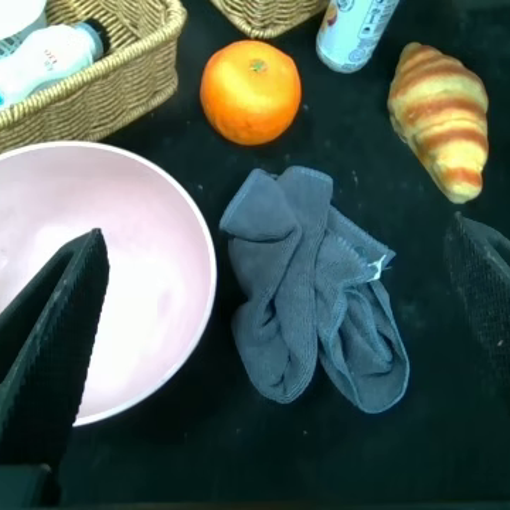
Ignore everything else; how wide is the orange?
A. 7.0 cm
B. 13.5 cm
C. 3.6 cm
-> A
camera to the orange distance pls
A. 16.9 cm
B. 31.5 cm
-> B
